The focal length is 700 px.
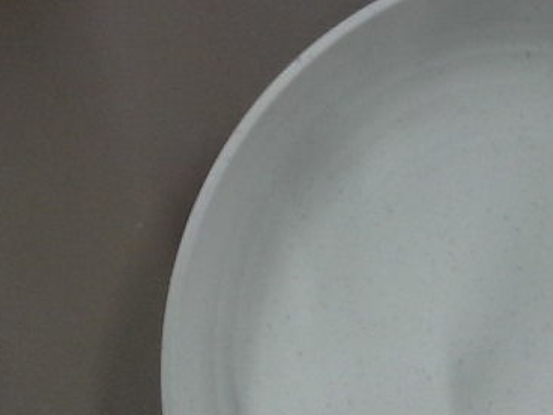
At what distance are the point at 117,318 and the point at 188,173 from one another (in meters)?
0.043

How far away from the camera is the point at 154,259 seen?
186mm

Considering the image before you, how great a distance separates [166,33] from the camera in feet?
0.617

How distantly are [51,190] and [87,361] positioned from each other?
0.153 feet

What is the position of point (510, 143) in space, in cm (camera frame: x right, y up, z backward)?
(6.4, 1.8, -19.9)

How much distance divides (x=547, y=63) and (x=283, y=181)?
0.267 feet

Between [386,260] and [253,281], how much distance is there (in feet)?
0.122

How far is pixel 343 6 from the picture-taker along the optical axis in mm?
196

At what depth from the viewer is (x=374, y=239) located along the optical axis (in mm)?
193

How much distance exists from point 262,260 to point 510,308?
6.9 cm

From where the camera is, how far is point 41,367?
0.590 feet

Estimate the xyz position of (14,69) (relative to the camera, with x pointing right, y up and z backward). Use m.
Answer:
(-0.070, 0.037, -0.181)

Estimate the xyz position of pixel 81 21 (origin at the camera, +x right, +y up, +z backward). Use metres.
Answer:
(-0.053, 0.050, -0.185)

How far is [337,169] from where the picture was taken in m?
0.190

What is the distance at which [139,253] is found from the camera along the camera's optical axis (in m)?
0.185

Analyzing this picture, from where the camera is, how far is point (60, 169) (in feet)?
0.599

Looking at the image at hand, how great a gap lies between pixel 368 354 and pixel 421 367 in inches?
0.58

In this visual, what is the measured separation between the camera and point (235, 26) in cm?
19.1
